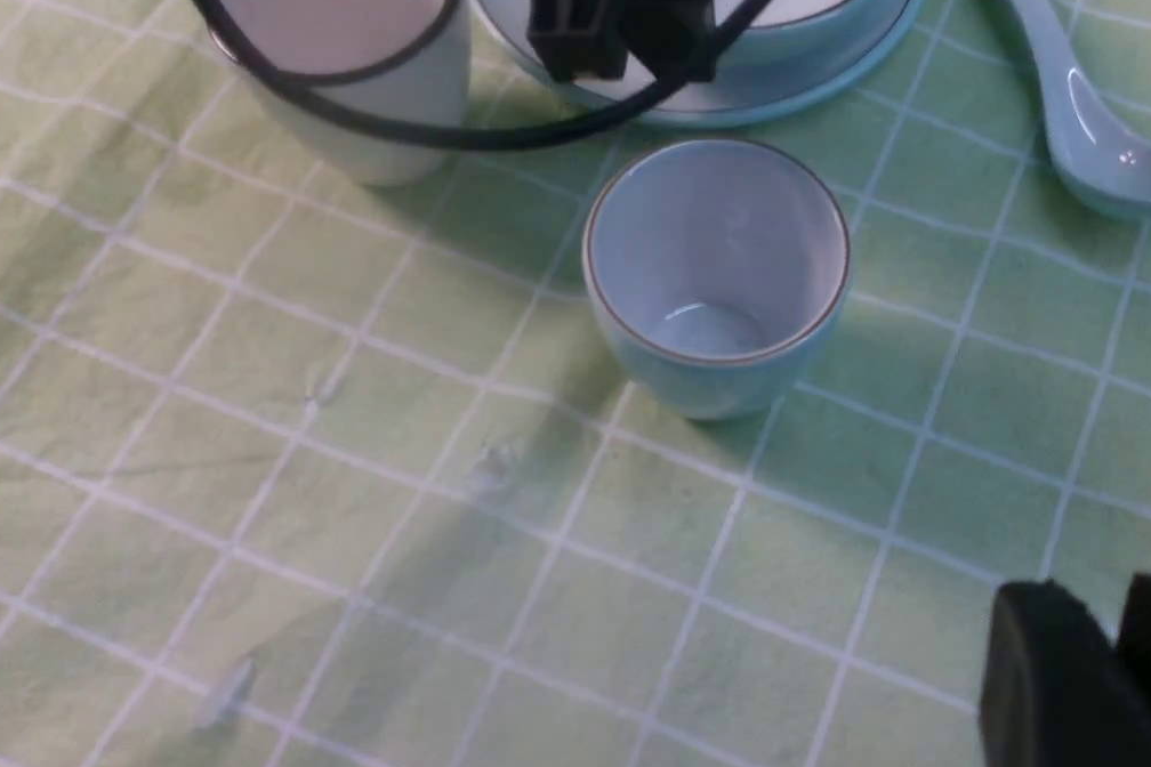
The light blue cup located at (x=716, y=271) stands 7.5 centimetres high.
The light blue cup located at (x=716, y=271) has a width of 7.4 centimetres.
